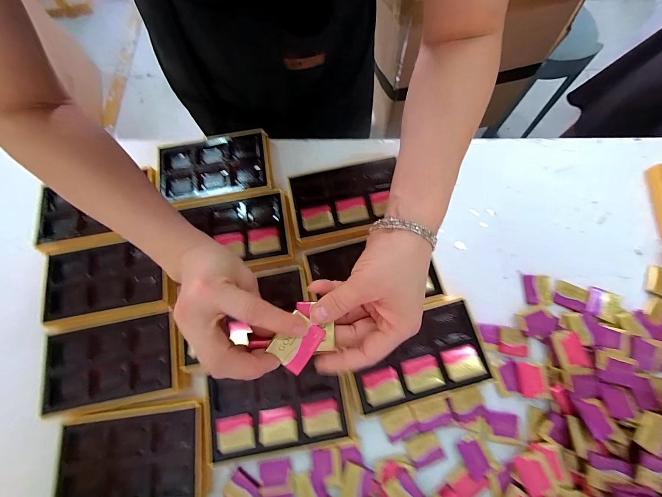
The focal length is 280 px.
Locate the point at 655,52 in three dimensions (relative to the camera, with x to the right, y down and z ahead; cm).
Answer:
(88.1, -53.0, 76.1)

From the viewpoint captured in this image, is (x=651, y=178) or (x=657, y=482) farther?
(x=651, y=178)

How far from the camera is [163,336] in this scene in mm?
350

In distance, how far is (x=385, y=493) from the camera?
1.041 feet

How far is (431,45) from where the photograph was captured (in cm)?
26.8

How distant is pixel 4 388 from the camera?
58.5 cm

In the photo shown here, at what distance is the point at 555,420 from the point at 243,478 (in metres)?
0.372

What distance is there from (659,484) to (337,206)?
1.498 feet

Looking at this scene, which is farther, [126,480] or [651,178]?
[651,178]

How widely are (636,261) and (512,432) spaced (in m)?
0.291

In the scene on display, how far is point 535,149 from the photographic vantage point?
45.0cm

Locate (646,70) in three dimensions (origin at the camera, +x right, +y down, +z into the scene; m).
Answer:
(0.869, -0.489, 0.772)

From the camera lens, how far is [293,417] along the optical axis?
0.320 meters

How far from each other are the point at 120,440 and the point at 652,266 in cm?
71.3

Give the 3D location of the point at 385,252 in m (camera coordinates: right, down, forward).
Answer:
(0.040, 0.003, 0.207)

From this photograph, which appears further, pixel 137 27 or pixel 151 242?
pixel 137 27

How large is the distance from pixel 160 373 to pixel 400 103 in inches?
32.26

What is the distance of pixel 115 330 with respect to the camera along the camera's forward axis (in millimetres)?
357

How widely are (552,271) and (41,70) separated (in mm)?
603

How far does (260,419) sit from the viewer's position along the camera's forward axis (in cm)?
31.9

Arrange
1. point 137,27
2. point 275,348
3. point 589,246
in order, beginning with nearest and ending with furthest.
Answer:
point 275,348 → point 589,246 → point 137,27

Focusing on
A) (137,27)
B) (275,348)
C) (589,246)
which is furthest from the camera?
(137,27)

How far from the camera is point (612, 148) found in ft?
1.445
